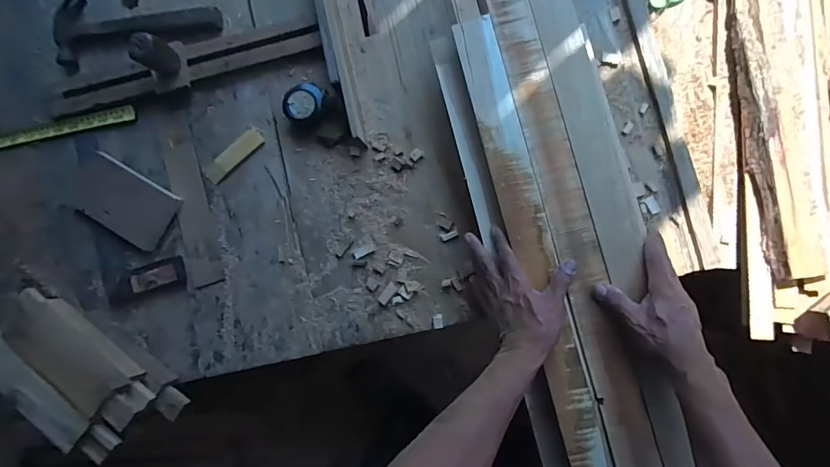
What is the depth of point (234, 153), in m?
0.659
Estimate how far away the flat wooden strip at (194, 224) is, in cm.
65.8
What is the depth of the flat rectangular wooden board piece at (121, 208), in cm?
65.7
